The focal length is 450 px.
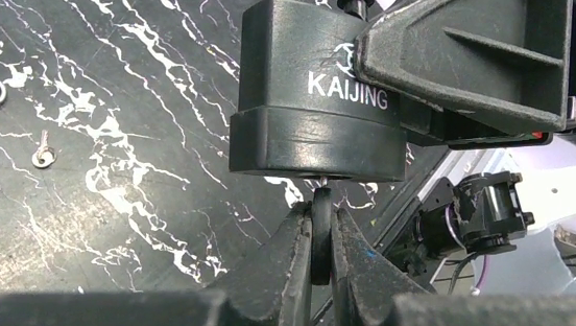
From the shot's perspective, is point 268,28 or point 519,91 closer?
point 268,28

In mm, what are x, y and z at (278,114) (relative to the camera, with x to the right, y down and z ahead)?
(-2, -12, 117)

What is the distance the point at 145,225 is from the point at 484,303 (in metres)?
0.411

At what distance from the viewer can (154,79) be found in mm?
474

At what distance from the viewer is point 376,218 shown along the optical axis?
0.557m

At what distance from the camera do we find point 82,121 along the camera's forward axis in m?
0.422

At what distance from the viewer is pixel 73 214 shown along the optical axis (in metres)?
0.390

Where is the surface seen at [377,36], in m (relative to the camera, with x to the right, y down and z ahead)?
(0.026, -0.036, 0.128)

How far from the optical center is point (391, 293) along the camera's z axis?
7.7 centimetres

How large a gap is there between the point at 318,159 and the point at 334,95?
0.019m

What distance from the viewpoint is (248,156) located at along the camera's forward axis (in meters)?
0.120

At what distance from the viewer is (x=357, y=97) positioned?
128 millimetres

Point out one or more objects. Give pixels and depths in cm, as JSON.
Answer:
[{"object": "desk", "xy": [102, 10], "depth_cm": 47.3}, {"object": "small silver key", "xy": [43, 149], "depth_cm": 39.5}, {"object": "black padlock", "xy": [311, 105], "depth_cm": 12.0}]

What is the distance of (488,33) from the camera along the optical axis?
0.154 m

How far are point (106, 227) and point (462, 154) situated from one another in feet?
1.706

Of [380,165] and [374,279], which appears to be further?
[380,165]

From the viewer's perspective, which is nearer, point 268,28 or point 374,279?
point 374,279

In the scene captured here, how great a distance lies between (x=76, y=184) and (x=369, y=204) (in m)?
0.326
